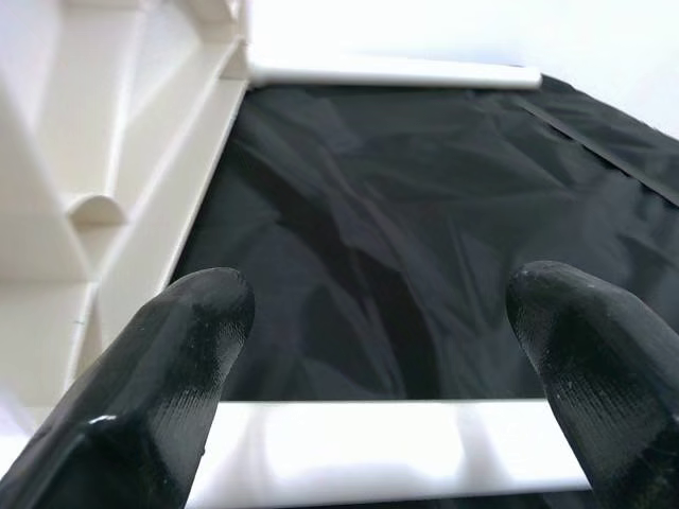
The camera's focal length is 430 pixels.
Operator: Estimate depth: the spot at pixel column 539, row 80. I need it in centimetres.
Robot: The depth of the spot at pixel column 539, row 80 is 53.9 centimetres.
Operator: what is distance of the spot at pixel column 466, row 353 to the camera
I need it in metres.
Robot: The distance from the camera to the spot at pixel column 466, row 353 is 0.239 metres.
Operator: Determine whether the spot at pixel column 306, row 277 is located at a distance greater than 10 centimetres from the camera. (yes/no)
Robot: yes
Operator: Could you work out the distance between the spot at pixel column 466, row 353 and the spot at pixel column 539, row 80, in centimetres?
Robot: distance from the spot at pixel column 466, row 353 to the spot at pixel column 539, row 80 is roughly 44.4 centimetres
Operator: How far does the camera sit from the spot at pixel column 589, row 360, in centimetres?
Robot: The distance from the camera to the spot at pixel column 589, row 360 is 7.1 centimetres.
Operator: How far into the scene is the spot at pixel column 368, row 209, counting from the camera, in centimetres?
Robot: The depth of the spot at pixel column 368, row 209 is 33.5 centimetres.
